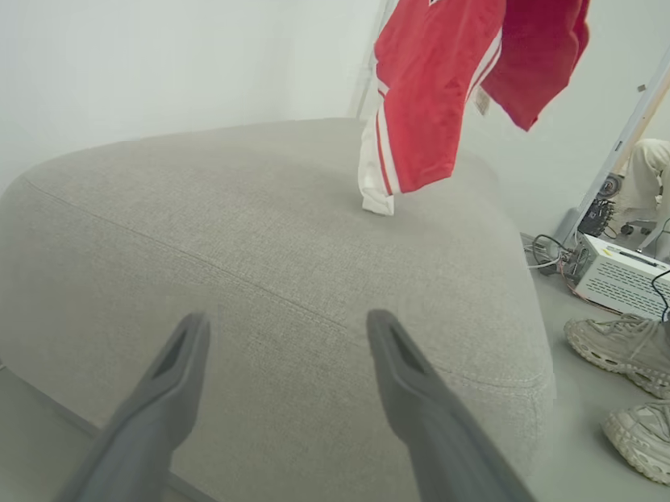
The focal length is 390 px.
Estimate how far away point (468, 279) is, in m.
0.336
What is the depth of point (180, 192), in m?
0.362
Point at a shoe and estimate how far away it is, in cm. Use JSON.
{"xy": [622, 346], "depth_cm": 90.5}
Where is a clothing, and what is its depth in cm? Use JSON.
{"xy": [468, 35], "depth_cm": 28.4}
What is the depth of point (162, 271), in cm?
31.6
